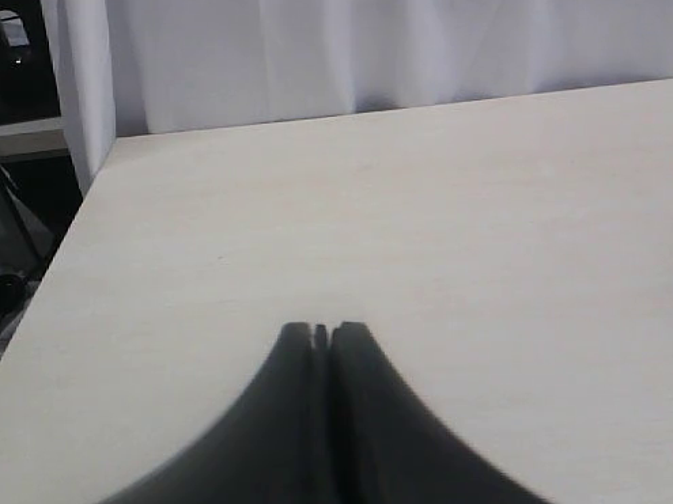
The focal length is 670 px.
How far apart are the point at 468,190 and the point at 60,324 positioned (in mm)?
319

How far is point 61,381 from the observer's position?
40.8cm

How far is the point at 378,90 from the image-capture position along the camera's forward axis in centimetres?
67.4

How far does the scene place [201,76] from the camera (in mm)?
644

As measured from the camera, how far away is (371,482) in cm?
6.9

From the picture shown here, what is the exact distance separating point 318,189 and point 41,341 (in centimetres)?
24.2

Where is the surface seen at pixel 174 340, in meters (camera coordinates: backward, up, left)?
(-0.428, -0.056, 0.103)

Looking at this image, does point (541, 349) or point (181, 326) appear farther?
point (181, 326)

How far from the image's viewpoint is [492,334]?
405mm

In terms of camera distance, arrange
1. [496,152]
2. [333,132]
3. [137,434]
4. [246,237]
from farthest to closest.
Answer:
[333,132], [496,152], [246,237], [137,434]

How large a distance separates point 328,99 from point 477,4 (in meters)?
0.168

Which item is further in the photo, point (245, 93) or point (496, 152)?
point (245, 93)

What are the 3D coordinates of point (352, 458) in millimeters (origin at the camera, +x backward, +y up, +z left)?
(-79, -24, -2)

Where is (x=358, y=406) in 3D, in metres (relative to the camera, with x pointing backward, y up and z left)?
(-0.088, -0.020, -0.003)

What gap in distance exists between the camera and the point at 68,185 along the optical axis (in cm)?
82.3

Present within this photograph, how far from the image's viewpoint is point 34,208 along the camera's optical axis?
2.792 feet

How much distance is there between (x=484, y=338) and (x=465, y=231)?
0.113 m

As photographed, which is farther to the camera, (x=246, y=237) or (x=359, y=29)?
(x=359, y=29)

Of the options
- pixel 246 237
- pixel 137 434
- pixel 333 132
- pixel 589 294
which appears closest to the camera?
pixel 137 434

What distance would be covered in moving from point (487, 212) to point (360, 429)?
0.447 meters

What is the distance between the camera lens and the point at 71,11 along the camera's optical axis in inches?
22.48

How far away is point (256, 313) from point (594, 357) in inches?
8.18

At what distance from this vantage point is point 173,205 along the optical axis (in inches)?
22.22
